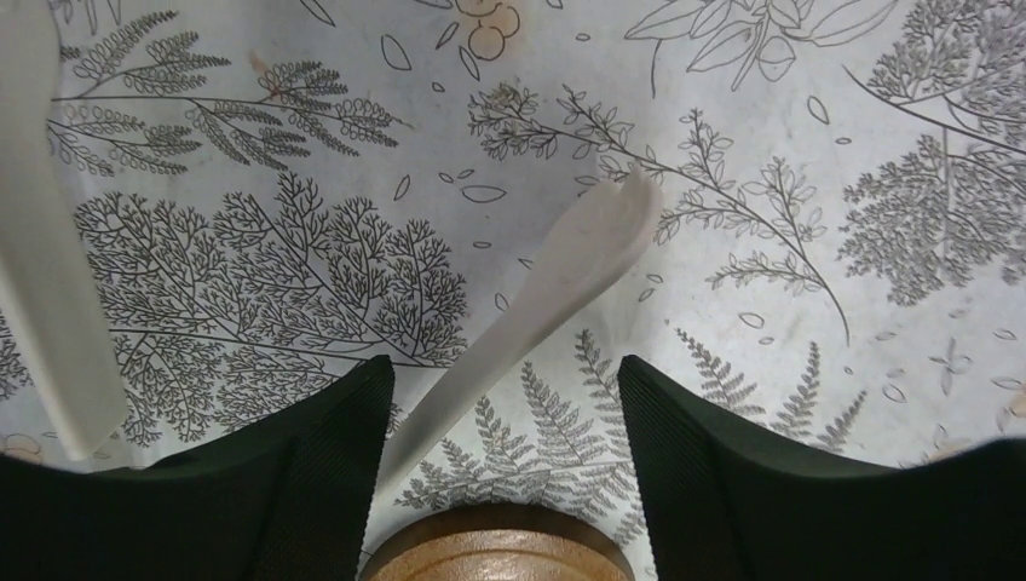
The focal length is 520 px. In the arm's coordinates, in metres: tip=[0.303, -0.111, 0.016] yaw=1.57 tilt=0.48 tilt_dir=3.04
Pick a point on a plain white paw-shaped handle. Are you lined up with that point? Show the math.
Plain white paw-shaped handle: pixel (597, 242)
Where the gripper would land: (506, 350)
Offset right in the picture ≈ 0.025 m
Offset up in the picture ≈ 0.033 m
Picture right, in the arm's axes = (cos(yaw), sin(yaw)) = (cos(1.57), sin(1.57)) = (0.001, 1.000)
Picture up, in the arm's axes = (-sin(yaw), cos(yaw)) = (-1.000, 0.001)
Move = offset right × picture right + offset up × picture up = 0.025 × (0.001, 1.000) + 0.033 × (-1.000, 0.001) = (-0.033, 0.025) m
New position = tip + move = (0.303, -0.111) + (-0.033, 0.025) = (0.270, -0.086) m
Length of the move = √((-0.033)² + 0.025²) = 0.041 m
Lined up (within 0.02 m)? 0.041 ≥ 0.02, so no
